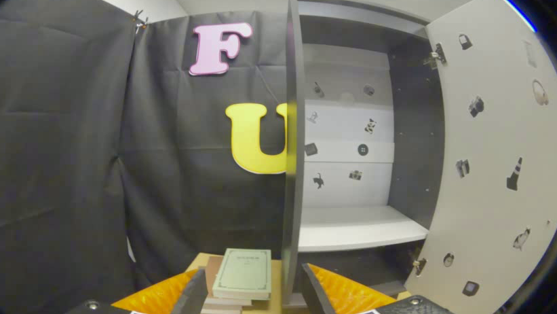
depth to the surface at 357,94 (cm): 69.1
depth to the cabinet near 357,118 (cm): 70.2
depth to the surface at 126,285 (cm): 68.5
